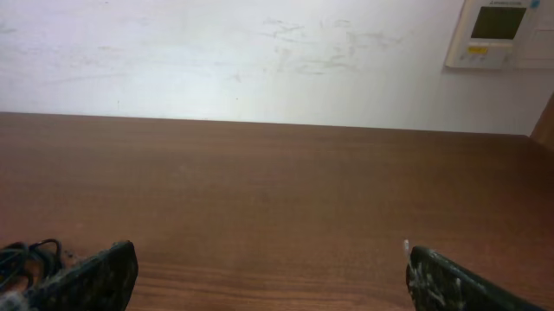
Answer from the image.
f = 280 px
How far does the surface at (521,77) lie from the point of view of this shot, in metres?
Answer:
0.566 metres, roughly.
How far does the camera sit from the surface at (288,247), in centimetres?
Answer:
31.8 centimetres.
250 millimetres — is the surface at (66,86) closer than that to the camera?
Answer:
No
